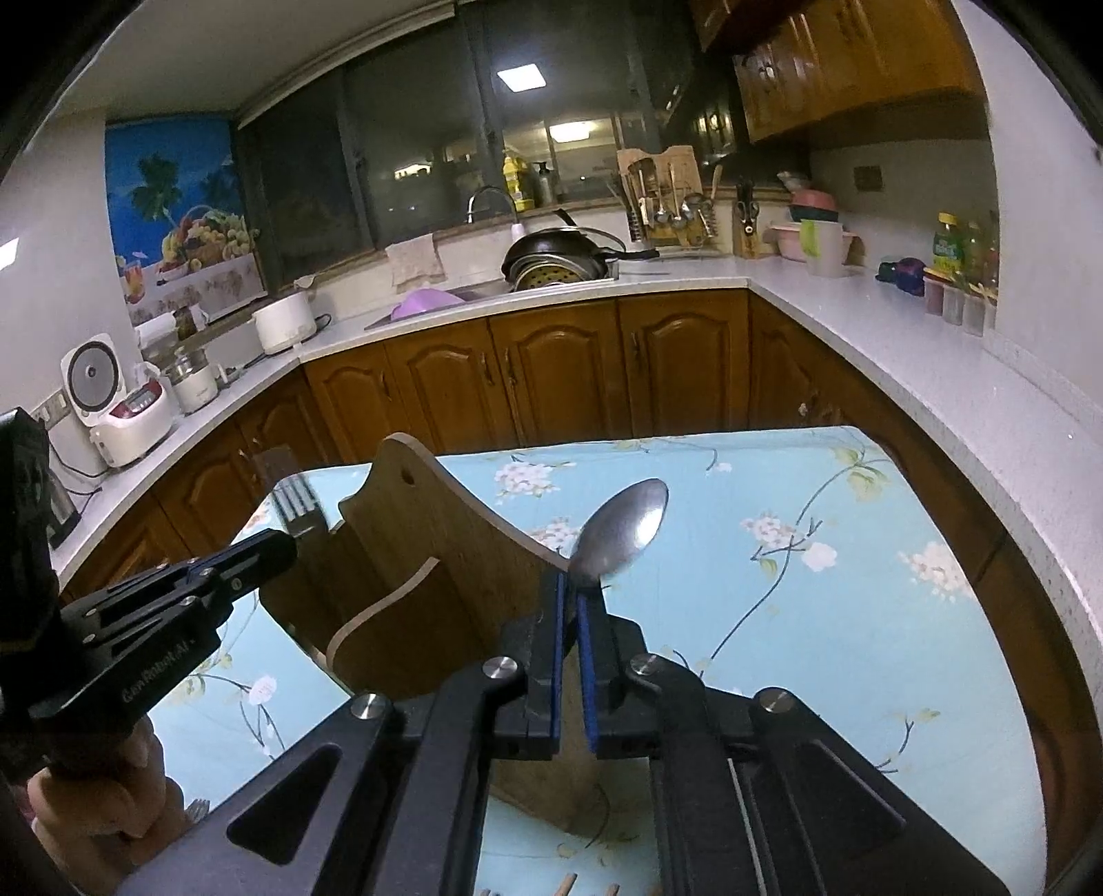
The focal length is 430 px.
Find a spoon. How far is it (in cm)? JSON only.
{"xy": [624, 524], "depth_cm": 11.6}
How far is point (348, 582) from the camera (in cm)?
19.0
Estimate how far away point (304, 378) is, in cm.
126.2
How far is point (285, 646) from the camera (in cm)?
29.1
